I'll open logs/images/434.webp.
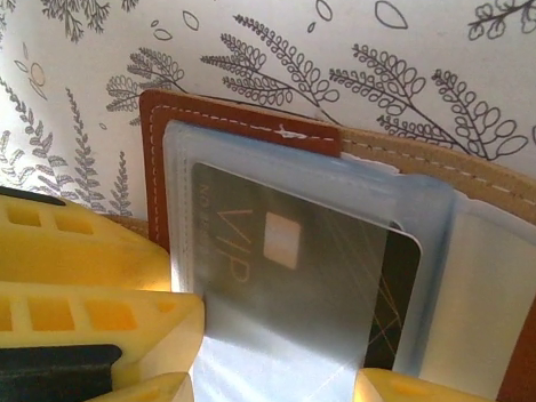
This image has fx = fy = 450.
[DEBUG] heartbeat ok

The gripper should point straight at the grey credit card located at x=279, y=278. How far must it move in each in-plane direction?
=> 1 mm right and 18 mm up.
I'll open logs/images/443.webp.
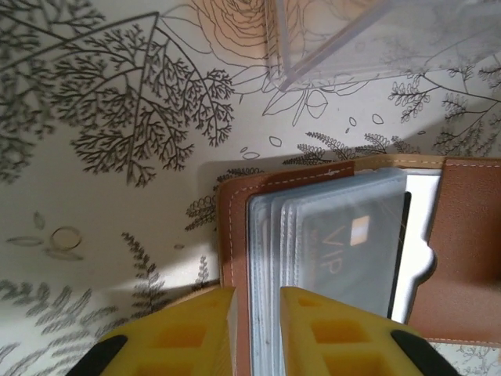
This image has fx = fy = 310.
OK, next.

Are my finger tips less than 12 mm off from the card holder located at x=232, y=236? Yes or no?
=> No.
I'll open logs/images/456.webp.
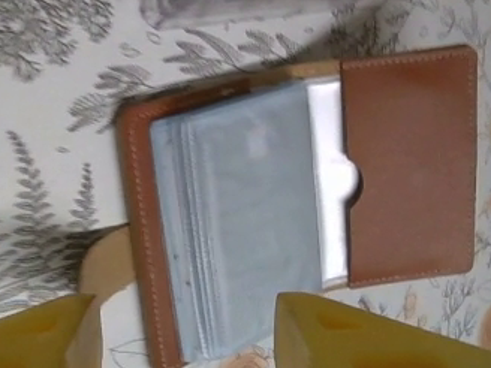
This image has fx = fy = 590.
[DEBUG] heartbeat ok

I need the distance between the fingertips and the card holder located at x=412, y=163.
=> About 184 mm.
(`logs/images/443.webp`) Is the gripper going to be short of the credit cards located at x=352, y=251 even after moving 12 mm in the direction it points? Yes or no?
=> Yes.
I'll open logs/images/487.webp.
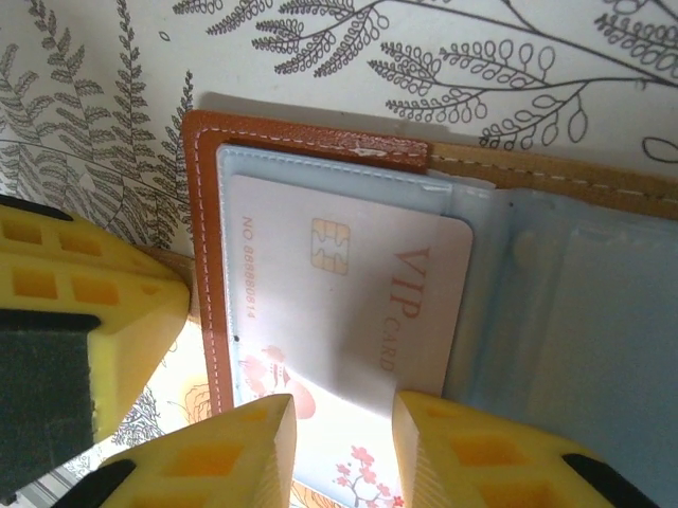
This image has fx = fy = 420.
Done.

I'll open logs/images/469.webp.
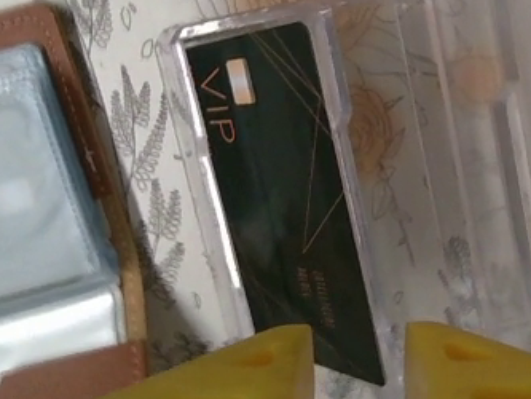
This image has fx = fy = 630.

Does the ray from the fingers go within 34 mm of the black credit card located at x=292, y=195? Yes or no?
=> Yes.
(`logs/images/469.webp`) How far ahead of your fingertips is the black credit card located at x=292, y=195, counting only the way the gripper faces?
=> About 53 mm.
